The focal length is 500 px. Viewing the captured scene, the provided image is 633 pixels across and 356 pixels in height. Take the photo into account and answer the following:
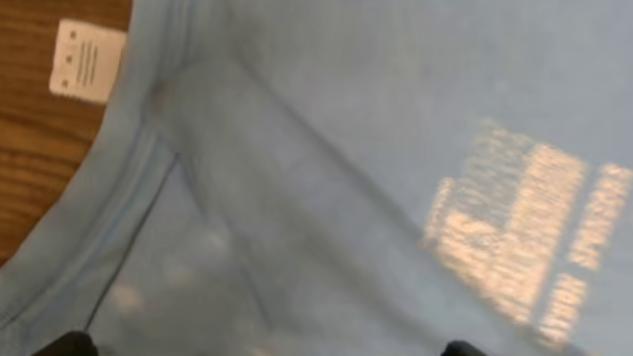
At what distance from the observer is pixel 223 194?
0.611ft

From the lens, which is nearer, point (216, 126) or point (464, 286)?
point (216, 126)

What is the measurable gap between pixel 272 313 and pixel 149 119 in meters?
0.089

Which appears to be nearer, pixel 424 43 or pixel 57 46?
pixel 57 46

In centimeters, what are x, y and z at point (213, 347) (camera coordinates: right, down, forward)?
(-4.1, 6.7, 19.2)

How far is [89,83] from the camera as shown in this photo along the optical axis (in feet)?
0.567

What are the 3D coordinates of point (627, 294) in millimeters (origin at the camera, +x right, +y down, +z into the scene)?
(133, 50, 224)

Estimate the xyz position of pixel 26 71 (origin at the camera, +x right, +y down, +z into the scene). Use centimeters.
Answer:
(-10.4, -3.8, 16.8)

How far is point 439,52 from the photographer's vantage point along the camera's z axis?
7.73 inches

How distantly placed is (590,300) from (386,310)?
90 millimetres

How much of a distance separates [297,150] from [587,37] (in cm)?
12.4

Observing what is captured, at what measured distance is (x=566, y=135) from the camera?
210 mm

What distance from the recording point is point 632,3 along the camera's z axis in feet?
0.685

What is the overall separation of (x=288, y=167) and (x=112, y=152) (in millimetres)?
66

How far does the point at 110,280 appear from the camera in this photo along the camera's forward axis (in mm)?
181

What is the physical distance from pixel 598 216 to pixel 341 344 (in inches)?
4.71

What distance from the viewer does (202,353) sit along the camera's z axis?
0.627 feet

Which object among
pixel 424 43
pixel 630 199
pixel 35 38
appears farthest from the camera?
pixel 630 199

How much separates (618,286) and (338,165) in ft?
0.439

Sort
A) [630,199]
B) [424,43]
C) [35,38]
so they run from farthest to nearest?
[630,199]
[424,43]
[35,38]

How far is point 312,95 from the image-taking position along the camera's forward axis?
0.619 ft

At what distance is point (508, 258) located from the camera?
0.694 feet

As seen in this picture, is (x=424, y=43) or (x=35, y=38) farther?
(x=424, y=43)
